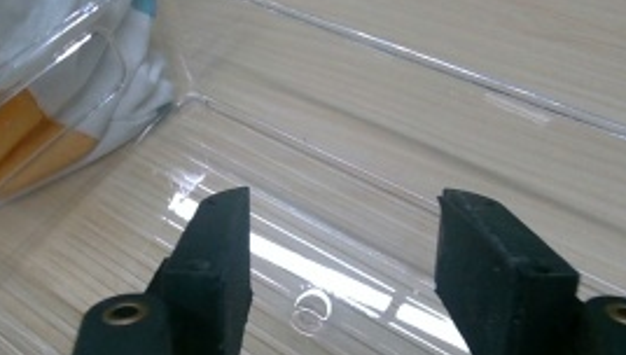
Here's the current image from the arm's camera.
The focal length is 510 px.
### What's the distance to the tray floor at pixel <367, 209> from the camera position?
9.2 inches.

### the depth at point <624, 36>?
12.0 inches.

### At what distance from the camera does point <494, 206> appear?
3.6 inches.

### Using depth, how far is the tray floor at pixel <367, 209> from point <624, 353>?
6.9 inches.

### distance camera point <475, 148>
10.0 inches.

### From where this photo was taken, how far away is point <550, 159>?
9.8 inches.

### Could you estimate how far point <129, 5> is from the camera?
9.8 inches.

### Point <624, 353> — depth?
2.4 inches.

